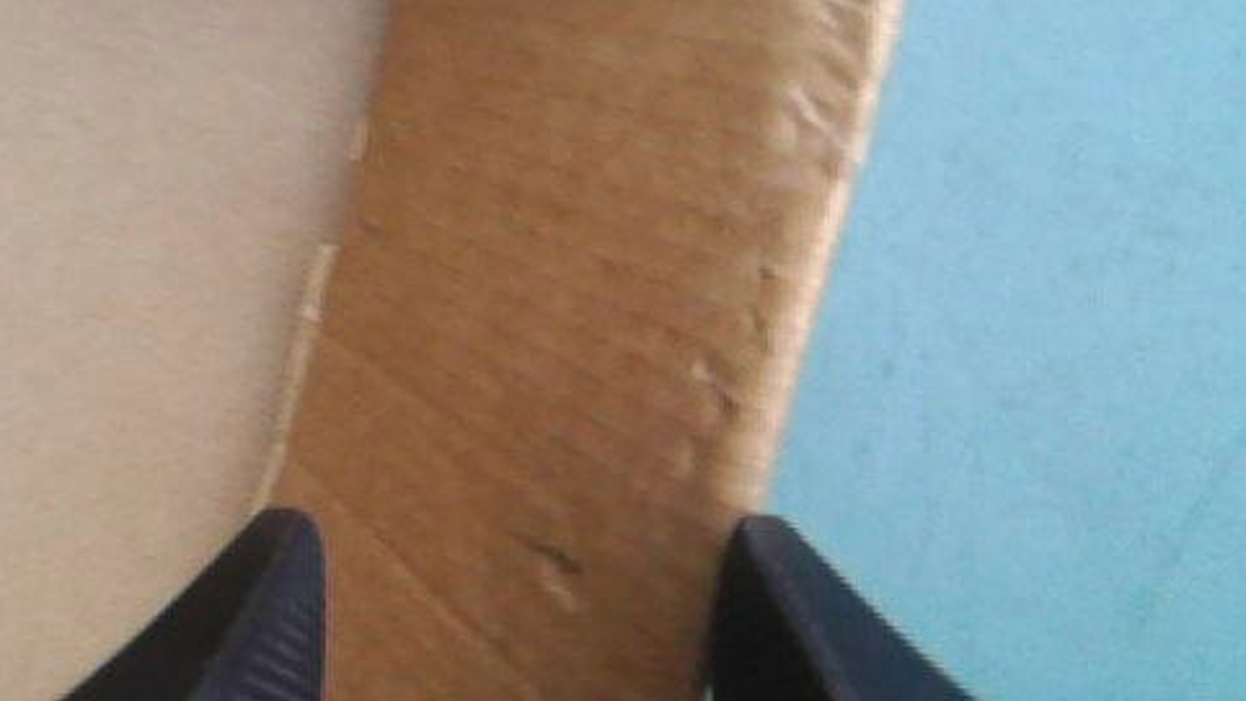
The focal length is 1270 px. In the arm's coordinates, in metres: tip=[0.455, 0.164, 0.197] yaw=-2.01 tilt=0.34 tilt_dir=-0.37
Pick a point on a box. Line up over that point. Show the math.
Box: at (373, 166)
Where the gripper would land: (522, 545)
Error right in the image ≈ -0.025 m
Error up in the image ≈ 0.046 m
Image right, in the arm's axes = (cos(yaw), sin(yaw)) = (cos(-2.01), sin(-2.01)) = (-0.425, -0.905)
Image up, in the arm's axes = (-sin(yaw), cos(yaw)) = (0.905, -0.425)
Move = error right * image right + error up * image up = -0.025 * (-0.425, -0.905) + 0.046 * (0.905, -0.425) = (0.052, 0.003) m
Target = tip + move = (0.455, 0.164) + (0.052, 0.003) = (0.507, 0.167) m
Distance to move = sqrt(0.052^2 + 0.003^2) = 0.052 m
Lined up before moving (within 0.02 m)? 0.052 >= 0.02, so no
